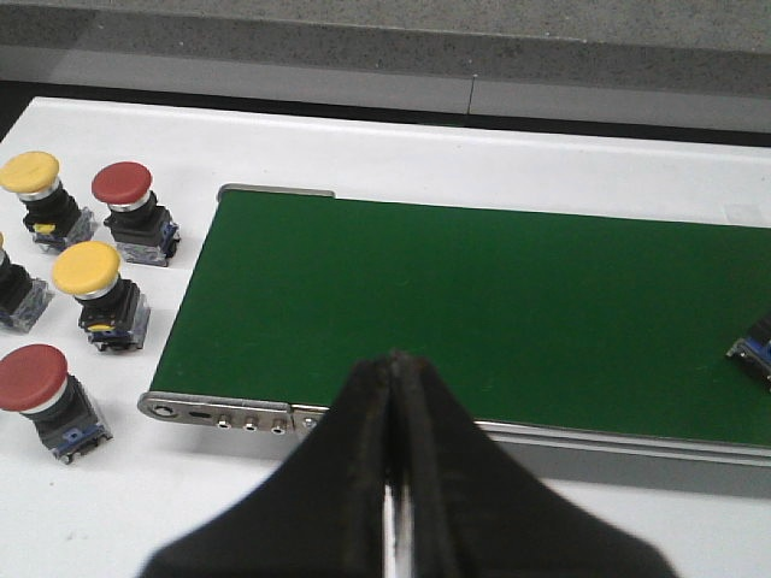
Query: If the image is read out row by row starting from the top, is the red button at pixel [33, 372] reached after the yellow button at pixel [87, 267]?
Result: Yes
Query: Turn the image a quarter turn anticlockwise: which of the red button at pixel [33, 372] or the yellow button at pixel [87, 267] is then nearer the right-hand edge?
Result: The red button
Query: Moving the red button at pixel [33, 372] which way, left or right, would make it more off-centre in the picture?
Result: Left
